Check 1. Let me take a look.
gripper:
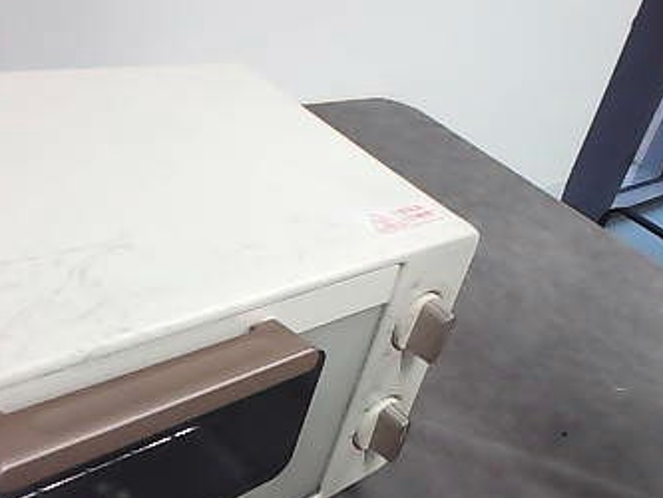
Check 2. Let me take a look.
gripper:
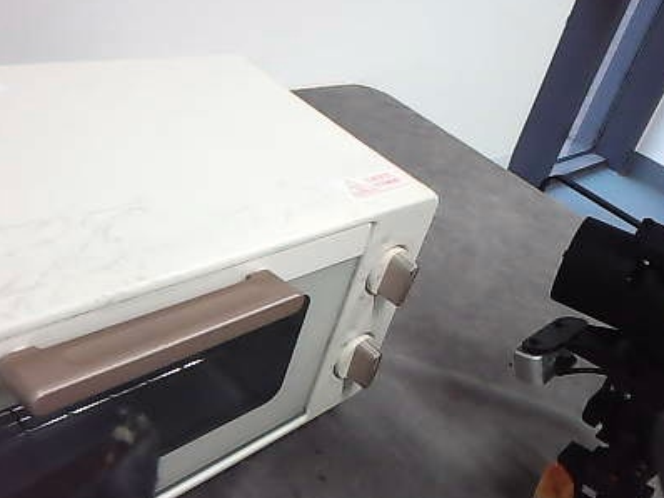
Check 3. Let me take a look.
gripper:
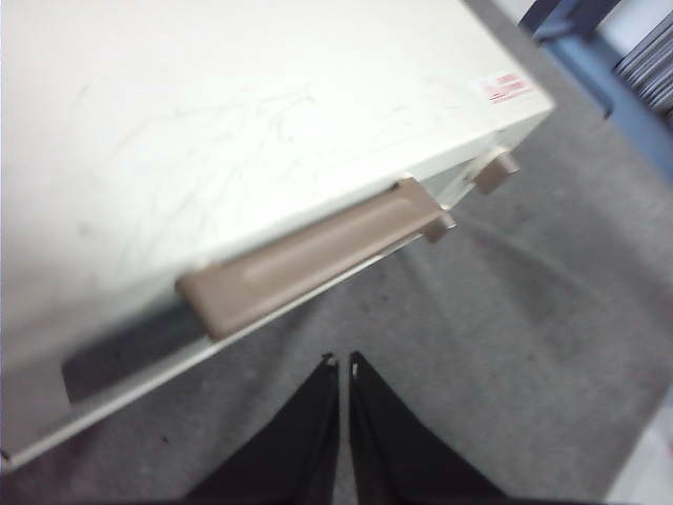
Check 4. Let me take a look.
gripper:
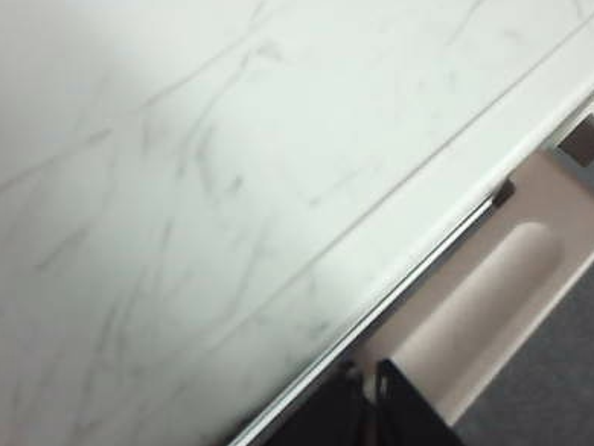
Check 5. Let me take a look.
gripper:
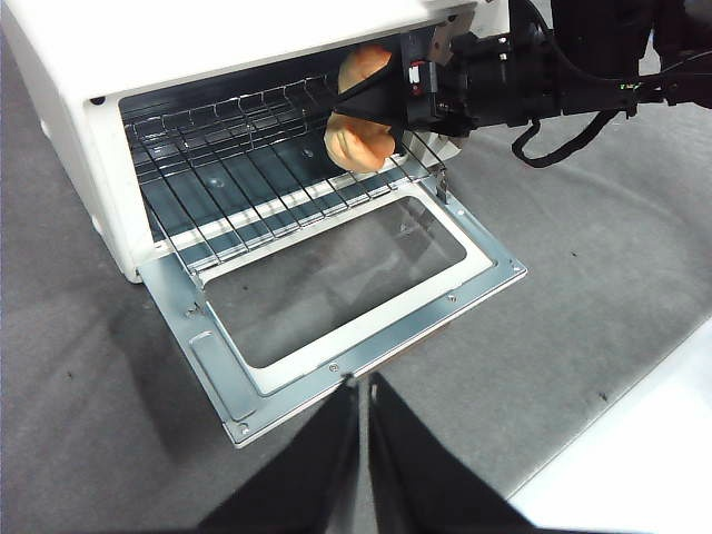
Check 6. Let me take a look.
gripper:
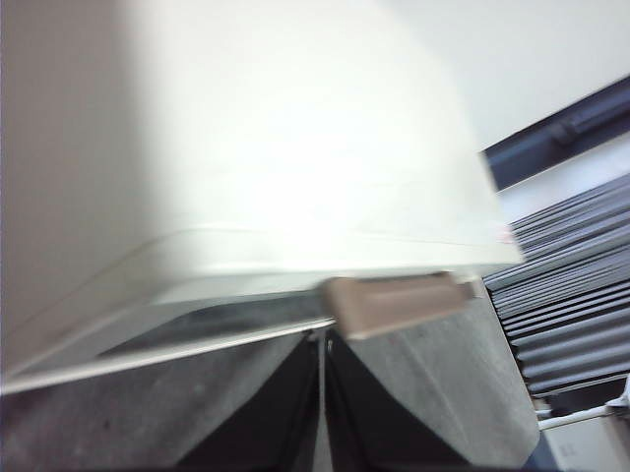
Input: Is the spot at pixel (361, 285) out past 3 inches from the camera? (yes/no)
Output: yes
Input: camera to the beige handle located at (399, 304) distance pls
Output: around 8.4 inches
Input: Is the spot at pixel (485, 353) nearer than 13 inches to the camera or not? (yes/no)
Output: no
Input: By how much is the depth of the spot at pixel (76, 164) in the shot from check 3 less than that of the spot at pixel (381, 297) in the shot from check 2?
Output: 13.1 inches
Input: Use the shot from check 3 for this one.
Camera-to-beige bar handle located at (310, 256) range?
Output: around 7.9 inches
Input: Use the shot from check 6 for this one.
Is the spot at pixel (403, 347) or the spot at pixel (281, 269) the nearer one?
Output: the spot at pixel (281, 269)
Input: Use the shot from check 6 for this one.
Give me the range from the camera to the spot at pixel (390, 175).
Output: around 9.0 inches
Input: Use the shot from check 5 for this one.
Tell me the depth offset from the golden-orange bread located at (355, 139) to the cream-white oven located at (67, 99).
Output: around -6.4 inches
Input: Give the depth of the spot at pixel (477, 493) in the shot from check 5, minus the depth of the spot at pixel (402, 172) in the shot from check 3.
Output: -6.4 inches
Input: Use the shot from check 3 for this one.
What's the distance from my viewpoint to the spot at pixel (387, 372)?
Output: around 16.0 inches
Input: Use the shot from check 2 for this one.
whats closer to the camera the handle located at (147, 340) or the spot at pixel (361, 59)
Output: the handle located at (147, 340)
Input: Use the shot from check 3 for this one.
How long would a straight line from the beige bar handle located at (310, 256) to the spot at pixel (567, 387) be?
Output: around 15.3 inches
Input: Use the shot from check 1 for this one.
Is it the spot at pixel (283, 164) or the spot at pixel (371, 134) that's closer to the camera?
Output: the spot at pixel (283, 164)
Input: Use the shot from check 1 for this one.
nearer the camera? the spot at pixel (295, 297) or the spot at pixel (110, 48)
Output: the spot at pixel (295, 297)
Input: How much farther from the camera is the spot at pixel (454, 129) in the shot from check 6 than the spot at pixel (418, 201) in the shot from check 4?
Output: 9.4 inches
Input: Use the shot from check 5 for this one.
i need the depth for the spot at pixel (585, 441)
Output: around 16.4 inches
